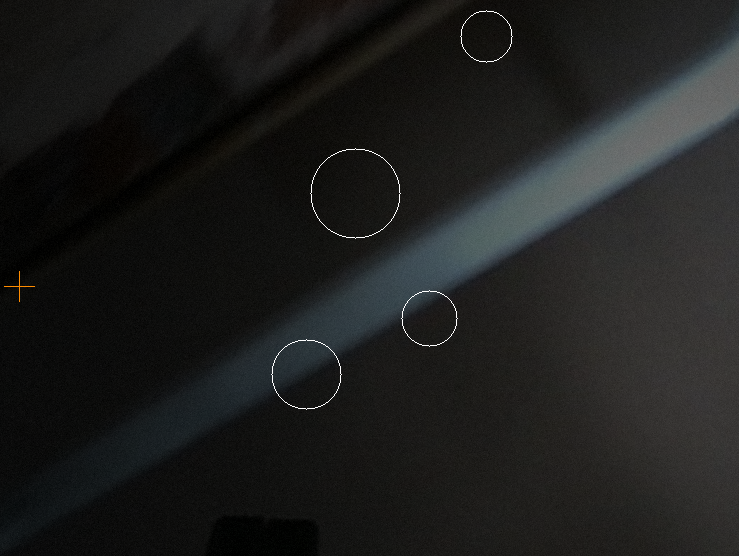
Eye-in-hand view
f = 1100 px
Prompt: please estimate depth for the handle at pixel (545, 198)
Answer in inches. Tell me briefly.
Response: Depth: 5.7 inches.

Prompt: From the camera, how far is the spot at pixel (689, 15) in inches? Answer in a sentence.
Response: I'd estimate 10.7 inches.

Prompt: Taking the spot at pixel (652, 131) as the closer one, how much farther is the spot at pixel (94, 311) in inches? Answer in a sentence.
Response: It's 6.9 inches deeper.

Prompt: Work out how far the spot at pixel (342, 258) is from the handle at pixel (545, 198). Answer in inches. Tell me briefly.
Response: Best guess: 6.2 inches.

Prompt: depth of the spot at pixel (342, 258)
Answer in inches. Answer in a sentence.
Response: It's about 11.8 inches away.

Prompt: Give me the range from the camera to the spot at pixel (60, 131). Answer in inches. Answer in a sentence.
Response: It's roughly 5.1 inches from the lens.

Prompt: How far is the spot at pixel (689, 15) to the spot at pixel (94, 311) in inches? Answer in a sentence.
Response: That's roughly 7.1 inches.

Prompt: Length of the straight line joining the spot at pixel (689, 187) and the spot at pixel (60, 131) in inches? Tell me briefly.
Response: Close to 7.6 inches.

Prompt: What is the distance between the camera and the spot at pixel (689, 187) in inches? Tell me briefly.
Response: 11.1 inches, roughly.

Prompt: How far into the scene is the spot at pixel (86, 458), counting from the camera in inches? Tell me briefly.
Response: Roughly 6.4 inches from the viewpoint.

